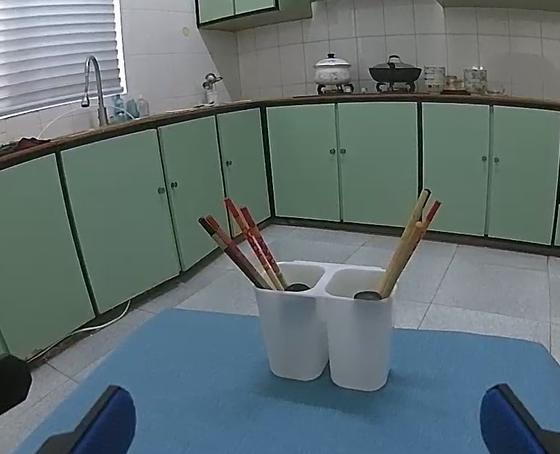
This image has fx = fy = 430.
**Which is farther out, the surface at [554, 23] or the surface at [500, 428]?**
surface at [554, 23]

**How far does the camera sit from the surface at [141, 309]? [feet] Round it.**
6

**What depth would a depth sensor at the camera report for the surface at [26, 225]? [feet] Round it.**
4

